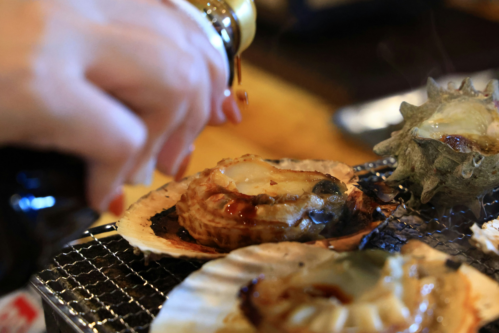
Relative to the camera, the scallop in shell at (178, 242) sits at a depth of 27.9 cm.
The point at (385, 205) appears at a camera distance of 27.4 cm.
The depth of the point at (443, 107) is 31.5 cm.
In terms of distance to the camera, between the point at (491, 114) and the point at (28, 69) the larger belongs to the point at (491, 114).
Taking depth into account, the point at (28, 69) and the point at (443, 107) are 19.8 cm apart.
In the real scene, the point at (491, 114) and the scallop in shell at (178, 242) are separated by 15.4 cm, point to point.
